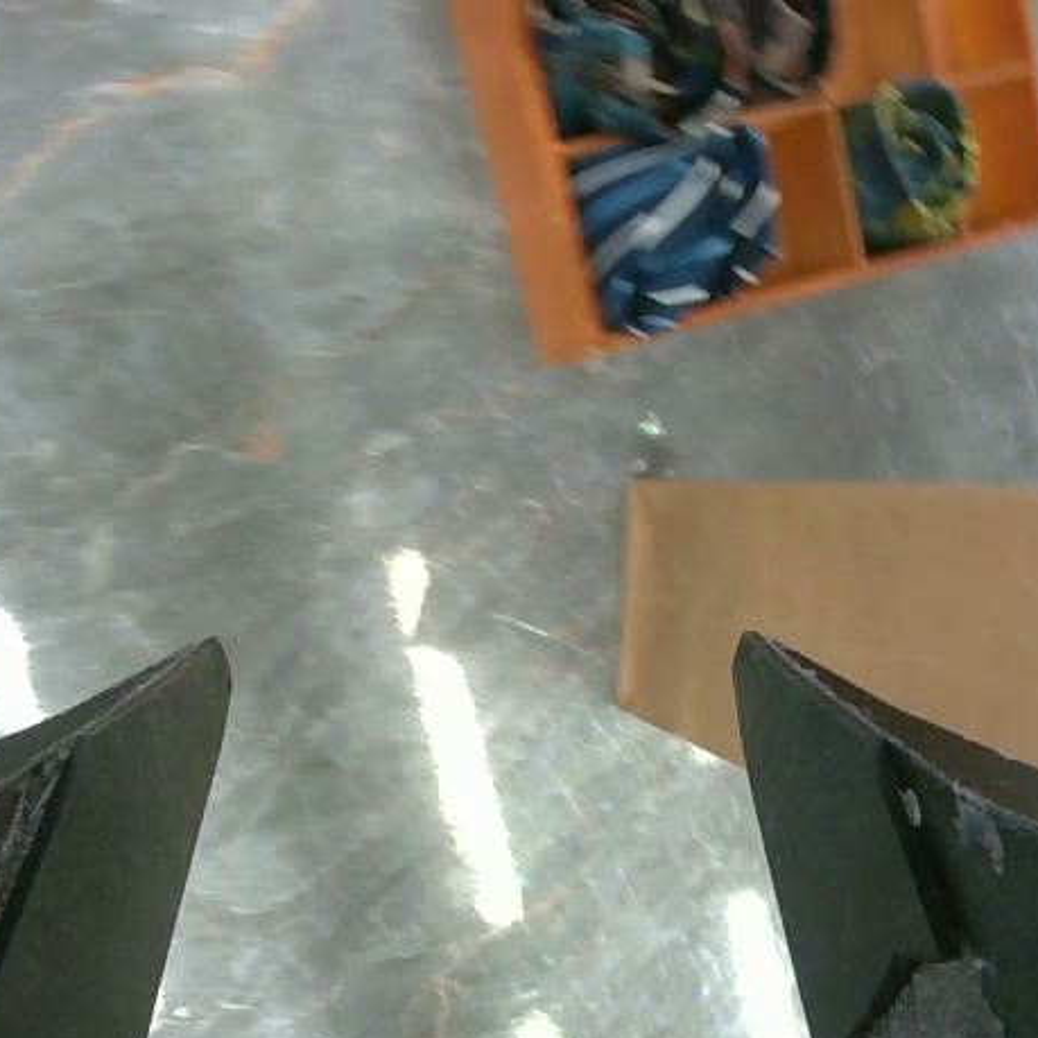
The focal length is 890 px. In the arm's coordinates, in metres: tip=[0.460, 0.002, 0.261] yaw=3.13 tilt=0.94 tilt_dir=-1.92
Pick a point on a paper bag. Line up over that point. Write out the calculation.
Paper bag: pixel (1025, 620)
Where the gripper would land: (246, 584)
Gap right in the image ≈ 0.205 m
Gap up in the image ≈ -0.008 m
Image right, in the arm's axes = (cos(yaw), sin(yaw)) = (cos(3.13), sin(3.13)) = (-1.000, 0.012)
Image up, in the arm's axes = (-sin(yaw), cos(yaw)) = (-0.012, -1.000)
Move = gap right * image right + gap up * image up = 0.205 * (-1.000, 0.012) + (-0.008) * (-0.012, -1.000) = (-0.205, 0.010) m
New position = tip + move = (0.460, 0.002) + (-0.205, 0.010) = (0.255, 0.012) m
Length of the move = sqrt((-0.205)^2 + 0.010^2) = 0.205 m
Already lined up (within 0.02 m)? 0.205 >= 0.02, so no
